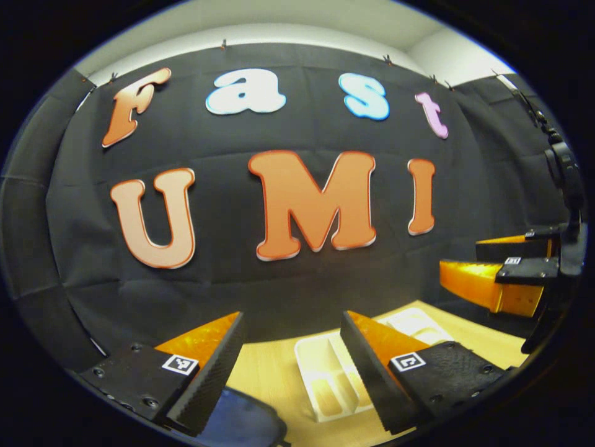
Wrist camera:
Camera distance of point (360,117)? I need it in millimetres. approximately 546 millimetres
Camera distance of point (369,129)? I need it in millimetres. approximately 556 millimetres
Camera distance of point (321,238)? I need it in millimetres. approximately 542 millimetres
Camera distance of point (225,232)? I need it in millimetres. approximately 495 millimetres
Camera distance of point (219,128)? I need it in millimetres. approximately 466 millimetres
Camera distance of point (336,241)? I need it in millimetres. approximately 557 millimetres
